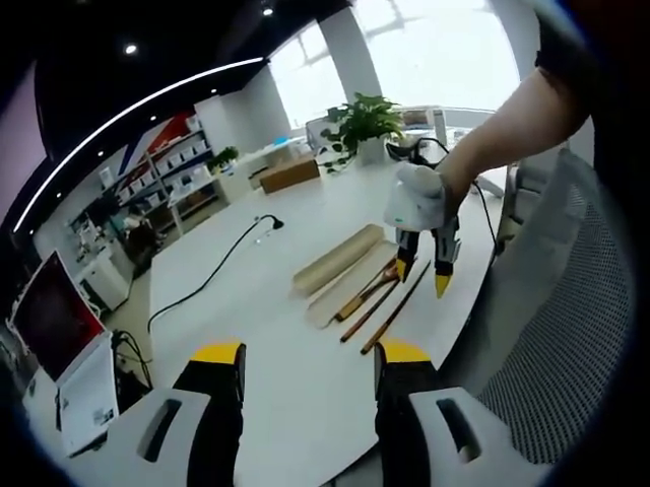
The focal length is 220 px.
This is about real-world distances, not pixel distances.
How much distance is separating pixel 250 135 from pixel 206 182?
8.897 ft

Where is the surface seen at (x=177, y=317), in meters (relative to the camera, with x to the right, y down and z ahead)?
(-0.391, 0.197, 0.471)

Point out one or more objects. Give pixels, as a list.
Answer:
- bare forearm [518, 107]

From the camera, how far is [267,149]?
325.3cm

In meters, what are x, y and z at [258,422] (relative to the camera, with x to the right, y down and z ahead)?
(-0.090, 0.258, 0.224)

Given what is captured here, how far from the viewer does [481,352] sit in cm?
20.9

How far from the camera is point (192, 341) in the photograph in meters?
0.388

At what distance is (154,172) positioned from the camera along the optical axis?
3.860 metres

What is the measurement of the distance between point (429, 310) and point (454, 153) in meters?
0.242

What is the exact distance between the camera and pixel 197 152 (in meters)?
4.283

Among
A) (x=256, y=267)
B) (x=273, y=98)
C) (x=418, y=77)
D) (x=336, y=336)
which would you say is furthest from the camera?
(x=273, y=98)

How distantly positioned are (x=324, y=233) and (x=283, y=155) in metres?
3.218

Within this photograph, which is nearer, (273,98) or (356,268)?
(356,268)

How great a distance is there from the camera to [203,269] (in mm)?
639

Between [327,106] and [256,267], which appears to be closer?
[256,267]

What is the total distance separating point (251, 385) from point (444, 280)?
0.344 m

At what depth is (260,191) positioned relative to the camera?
46.38 inches

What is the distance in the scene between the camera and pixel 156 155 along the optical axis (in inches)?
149.39
